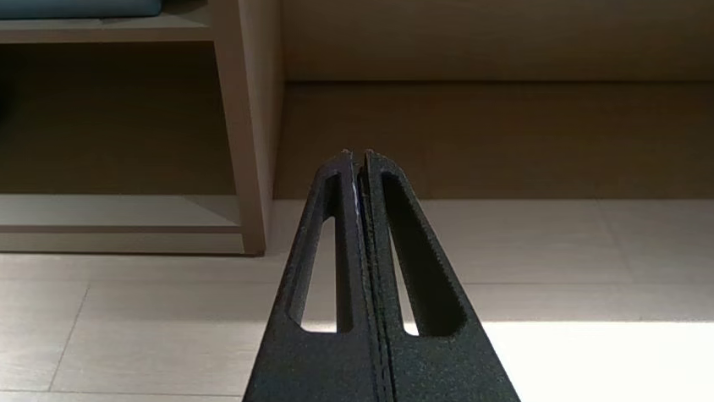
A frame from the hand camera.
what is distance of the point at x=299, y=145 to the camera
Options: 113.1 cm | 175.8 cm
113.1 cm
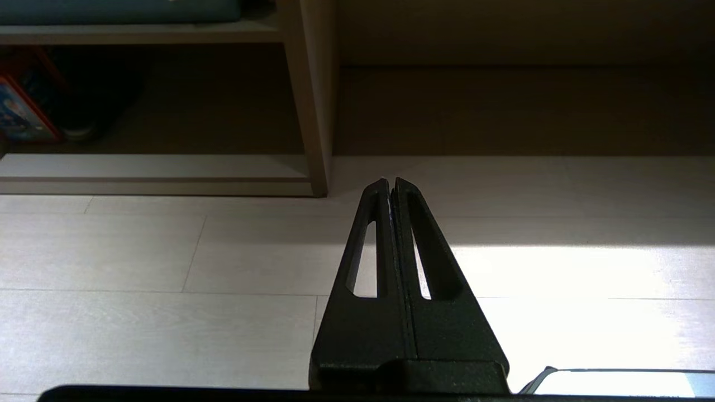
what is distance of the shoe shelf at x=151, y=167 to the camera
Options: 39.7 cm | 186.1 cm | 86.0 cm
86.0 cm
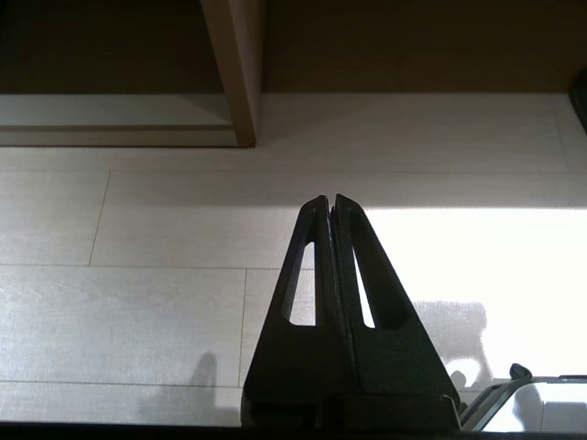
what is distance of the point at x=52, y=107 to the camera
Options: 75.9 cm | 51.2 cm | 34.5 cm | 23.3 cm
75.9 cm
